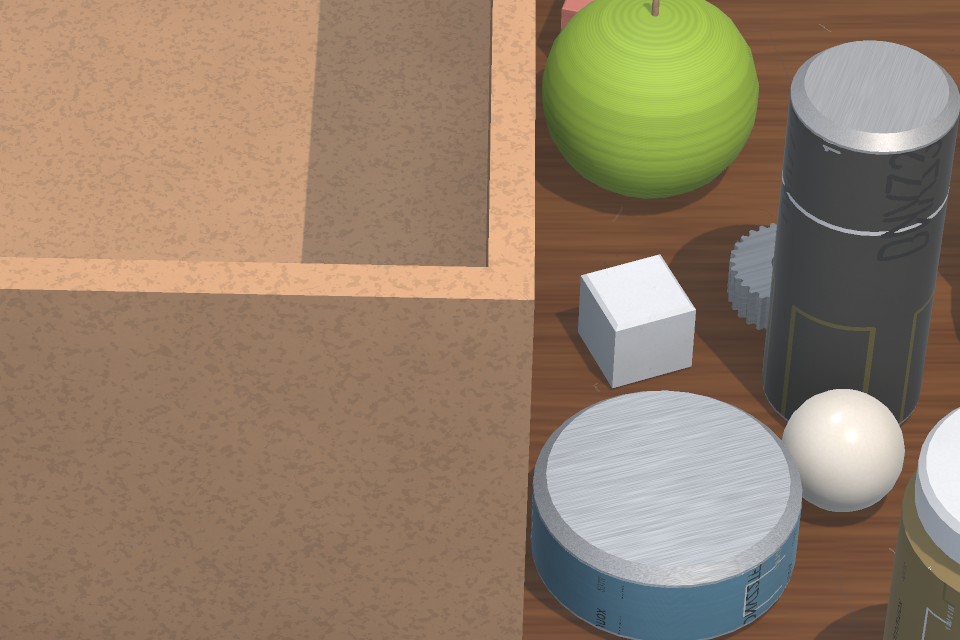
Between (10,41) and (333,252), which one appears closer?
(333,252)

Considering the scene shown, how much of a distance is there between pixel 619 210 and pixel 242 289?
1.000 feet

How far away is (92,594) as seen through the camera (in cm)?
108.4

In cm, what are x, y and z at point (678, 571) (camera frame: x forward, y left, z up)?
(110.9, -6.1, -7.7)

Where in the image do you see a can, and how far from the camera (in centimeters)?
(859, 225), 112.7 centimeters

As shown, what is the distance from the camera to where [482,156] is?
1294 millimetres

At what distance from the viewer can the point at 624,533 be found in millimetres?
1119

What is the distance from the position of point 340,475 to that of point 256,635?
0.248 ft

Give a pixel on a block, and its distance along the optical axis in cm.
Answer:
[636, 321], 119.6 cm

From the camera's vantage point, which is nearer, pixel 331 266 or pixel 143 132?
pixel 331 266

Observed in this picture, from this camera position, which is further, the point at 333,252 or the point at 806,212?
the point at 333,252

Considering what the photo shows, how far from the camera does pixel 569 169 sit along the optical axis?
4.248 ft

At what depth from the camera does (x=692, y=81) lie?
4.057 ft

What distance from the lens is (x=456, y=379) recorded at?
101.9cm

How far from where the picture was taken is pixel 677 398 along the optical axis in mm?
1162

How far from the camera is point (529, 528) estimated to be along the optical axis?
1.167 meters

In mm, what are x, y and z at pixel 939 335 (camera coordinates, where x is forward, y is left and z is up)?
(1236, -157, -5)

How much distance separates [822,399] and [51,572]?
0.256m

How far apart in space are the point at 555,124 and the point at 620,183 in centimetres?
3.1
